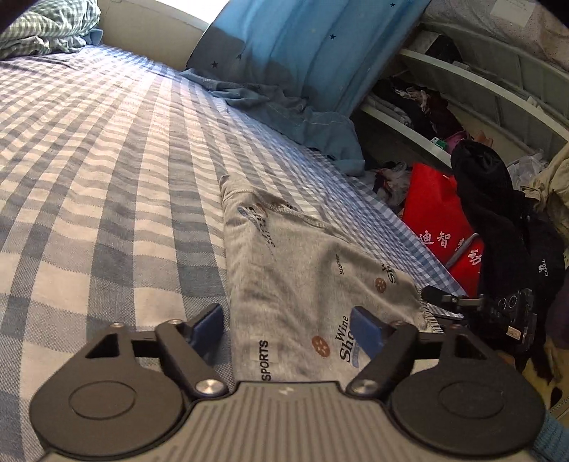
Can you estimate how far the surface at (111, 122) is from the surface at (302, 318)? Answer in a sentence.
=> Measured in 3D, the distance from the surface at (302, 318) to the surface at (111, 122) is 32.7 cm.
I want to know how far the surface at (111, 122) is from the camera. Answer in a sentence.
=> The camera is separated from the surface at (111, 122) by 25.7 cm.
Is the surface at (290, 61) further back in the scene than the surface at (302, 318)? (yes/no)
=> yes
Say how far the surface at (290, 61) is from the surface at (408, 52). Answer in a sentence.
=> As the crow flies, the surface at (290, 61) to the surface at (408, 52) is 73.1 cm.
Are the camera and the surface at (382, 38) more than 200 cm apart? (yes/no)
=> no
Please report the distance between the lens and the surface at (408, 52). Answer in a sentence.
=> Along the camera's viewing axis, the surface at (408, 52) is 114.1 cm out.
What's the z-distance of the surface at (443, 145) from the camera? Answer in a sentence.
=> The distance from the camera to the surface at (443, 145) is 103.5 cm.
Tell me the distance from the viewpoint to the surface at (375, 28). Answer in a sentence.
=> The camera depth at the surface at (375, 28) is 106.2 cm.
